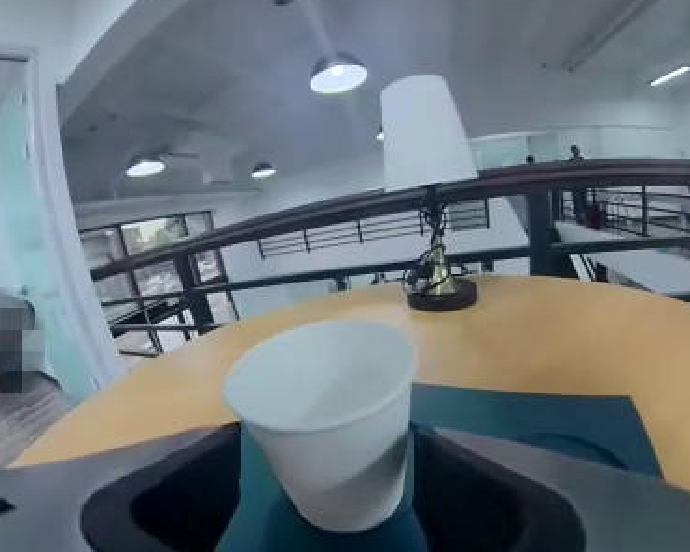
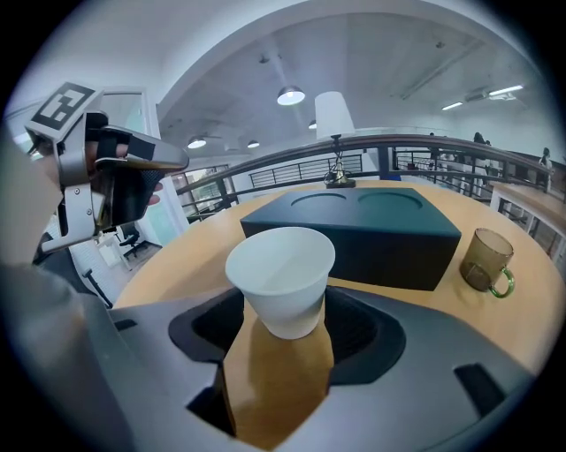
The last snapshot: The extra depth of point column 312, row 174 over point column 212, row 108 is 263.8 centimetres.
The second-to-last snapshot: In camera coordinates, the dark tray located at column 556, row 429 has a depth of 11.5 centimetres.
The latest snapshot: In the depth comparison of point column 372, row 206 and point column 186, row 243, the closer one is point column 372, row 206.
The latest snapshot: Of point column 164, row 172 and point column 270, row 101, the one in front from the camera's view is point column 164, row 172.
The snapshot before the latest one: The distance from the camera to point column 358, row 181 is 568.3 centimetres.
